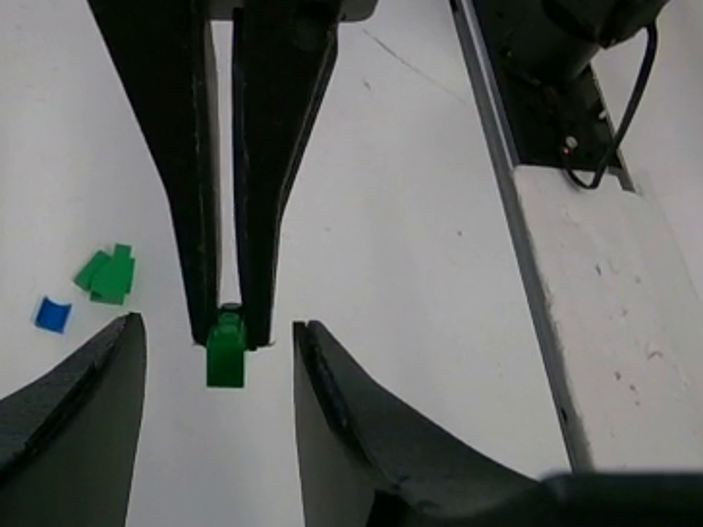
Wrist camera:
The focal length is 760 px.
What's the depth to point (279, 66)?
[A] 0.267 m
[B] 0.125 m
B
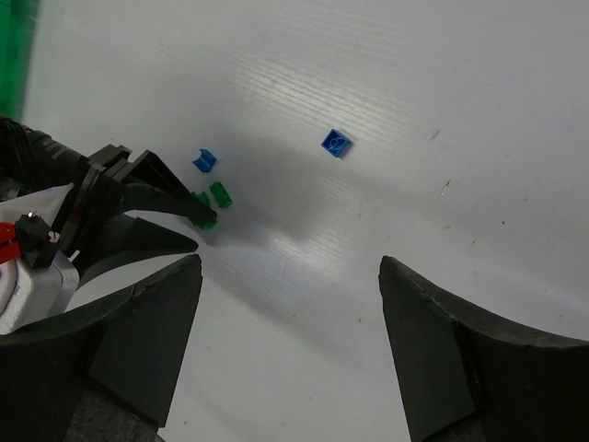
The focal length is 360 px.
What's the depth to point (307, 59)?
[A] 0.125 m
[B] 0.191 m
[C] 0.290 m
C
